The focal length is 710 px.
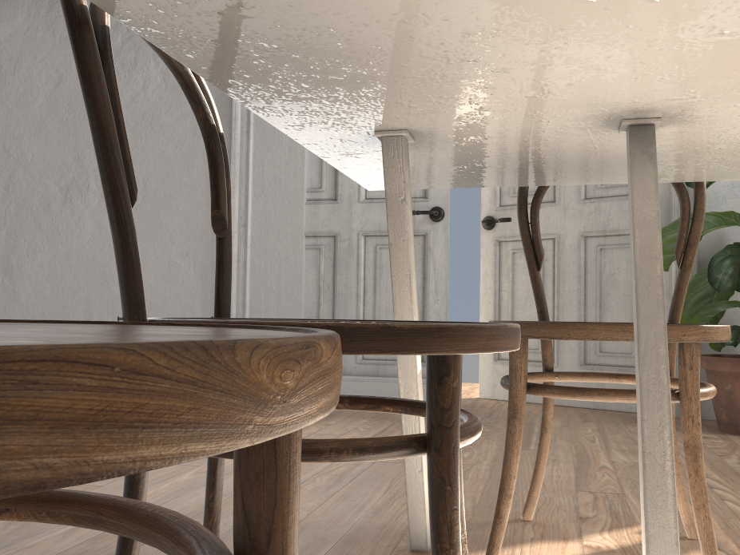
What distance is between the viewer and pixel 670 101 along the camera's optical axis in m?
0.94

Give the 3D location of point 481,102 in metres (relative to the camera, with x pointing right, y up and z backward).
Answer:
(0.15, 0.24, -0.97)

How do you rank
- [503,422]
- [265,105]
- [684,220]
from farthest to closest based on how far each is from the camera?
[503,422] → [684,220] → [265,105]

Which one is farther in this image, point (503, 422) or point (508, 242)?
point (508, 242)

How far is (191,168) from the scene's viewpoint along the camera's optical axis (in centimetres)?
403

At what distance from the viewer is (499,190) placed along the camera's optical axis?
397cm

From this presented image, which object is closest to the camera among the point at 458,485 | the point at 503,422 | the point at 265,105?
the point at 458,485

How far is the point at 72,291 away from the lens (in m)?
4.18

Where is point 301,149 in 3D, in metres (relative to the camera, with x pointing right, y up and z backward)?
(-0.37, 0.69, -3.87)

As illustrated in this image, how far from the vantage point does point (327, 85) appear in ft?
2.98

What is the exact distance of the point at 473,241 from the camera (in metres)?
44.9

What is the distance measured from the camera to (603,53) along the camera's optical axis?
78 cm

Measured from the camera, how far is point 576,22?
700 millimetres

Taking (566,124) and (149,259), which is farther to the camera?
(149,259)

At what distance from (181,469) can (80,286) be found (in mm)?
2461

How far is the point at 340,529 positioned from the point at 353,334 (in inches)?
39.1

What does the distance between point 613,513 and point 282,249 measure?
2.54 metres

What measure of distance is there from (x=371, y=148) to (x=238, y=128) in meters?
2.85

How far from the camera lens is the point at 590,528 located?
5.03 feet

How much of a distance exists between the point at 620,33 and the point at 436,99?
287mm

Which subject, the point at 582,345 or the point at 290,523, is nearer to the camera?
the point at 290,523

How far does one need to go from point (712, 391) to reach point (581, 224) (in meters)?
2.51

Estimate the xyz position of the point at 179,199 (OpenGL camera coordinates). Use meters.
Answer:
(-1.08, 0.44, -4.04)
